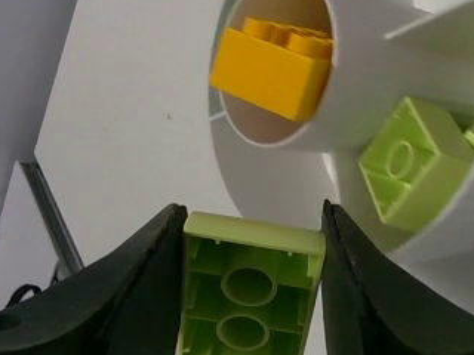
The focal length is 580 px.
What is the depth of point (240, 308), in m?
0.141
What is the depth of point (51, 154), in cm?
68.1
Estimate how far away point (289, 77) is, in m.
0.171
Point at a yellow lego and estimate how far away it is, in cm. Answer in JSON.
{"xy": [271, 64], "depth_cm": 17.3}
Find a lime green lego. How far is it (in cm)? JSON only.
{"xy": [252, 271], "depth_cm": 14.3}
